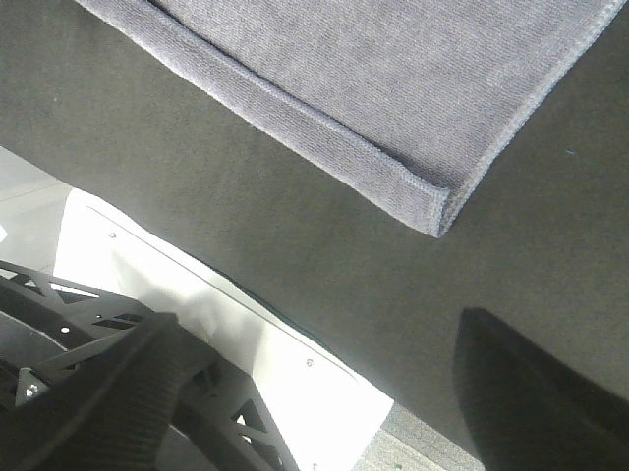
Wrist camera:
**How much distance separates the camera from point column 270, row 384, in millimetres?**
Approximately 584 mm.

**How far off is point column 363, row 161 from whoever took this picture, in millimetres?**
Approximately 256 mm.

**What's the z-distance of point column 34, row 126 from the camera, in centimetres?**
Approximately 35.2 cm.

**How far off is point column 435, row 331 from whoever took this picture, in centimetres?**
Approximately 28.2 cm.

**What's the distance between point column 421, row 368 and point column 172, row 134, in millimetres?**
Approximately 209 mm.

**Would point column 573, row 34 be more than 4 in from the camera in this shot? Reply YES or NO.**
YES.

